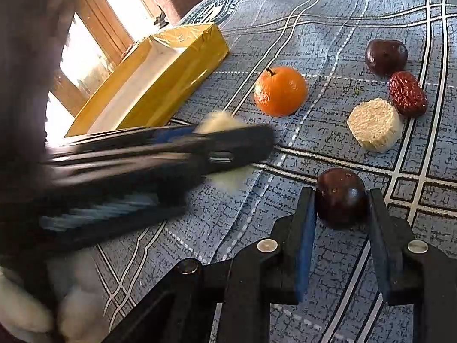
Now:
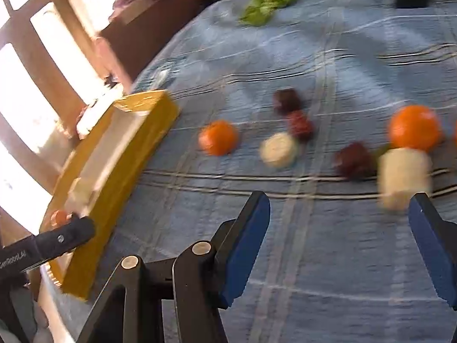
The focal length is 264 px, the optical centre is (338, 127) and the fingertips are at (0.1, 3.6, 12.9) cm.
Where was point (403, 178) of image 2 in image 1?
out of view
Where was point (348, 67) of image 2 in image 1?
out of view
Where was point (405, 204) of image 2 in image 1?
out of view
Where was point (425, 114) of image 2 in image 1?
out of view
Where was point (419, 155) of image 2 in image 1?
out of view
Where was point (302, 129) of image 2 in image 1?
[411, 100]
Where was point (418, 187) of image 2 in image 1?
out of view
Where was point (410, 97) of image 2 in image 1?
out of view
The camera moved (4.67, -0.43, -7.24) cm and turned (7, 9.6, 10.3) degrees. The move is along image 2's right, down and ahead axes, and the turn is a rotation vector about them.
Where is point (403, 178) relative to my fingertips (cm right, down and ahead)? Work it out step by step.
Match in image 1: out of view, so can't triangulate
Depth by eye ≈ 15.7 cm
Right of the camera ≈ 4.1 cm
Down from the camera ≈ 3.2 cm
Offset = (right, down, depth) − fingertips = (4.1, 3.2, 15.7) − (0.1, 3.6, 12.9) = (4.0, -0.4, 2.8) cm
Would the fingertips close on that exact spot? no
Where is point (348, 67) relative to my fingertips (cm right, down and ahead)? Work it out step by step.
Match in image 1: out of view, so can't triangulate
Depth by eye ≈ 27.2 cm
Right of the camera = (x − centre x) × depth / focal length = (348 − 338) × 27.2 / 264 = 1.0 cm
Down from the camera = (y − centre y) × depth / focal length = (67 − 127) × 27.2 / 264 = -6.2 cm
Offset = (right, down, depth) − fingertips = (1.0, -6.2, 27.2) − (0.1, 3.6, 12.9) = (0.9, -9.8, 14.3) cm
Would the fingertips close on that exact spot? no
